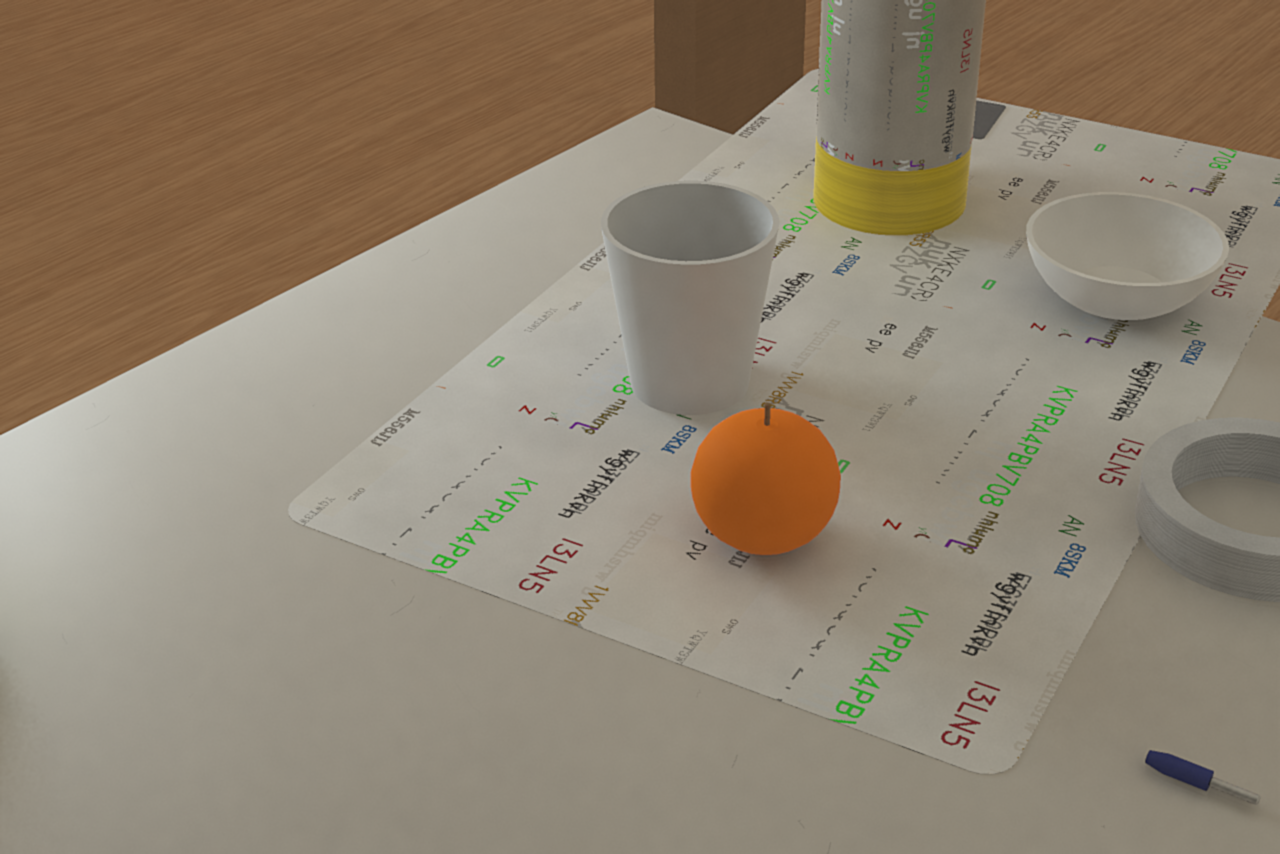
Query: What is the direct line distance between the bowl located at (1125, 253) and point (893, 473)? Answer in m. Number only.
Result: 0.237
Query: Point (210, 159) and the plug located at (1196, 775): distance? Answer in m. Number only.
Result: 2.051
Query: whats closer to the camera the bowl located at (1125, 253) or the plug located at (1196, 775)
Result: plug
Query: Find the distance between point (743, 257) and the camera. Answer in m. Number only.
Result: 0.806
Query: Need to know how much deeper point (116, 101) is than point (871, 485). Answer in m. Number only.
Result: 1.830
Query: Now determine: point (893, 473) or point (210, 159), which is farther from the camera?
Result: point (210, 159)
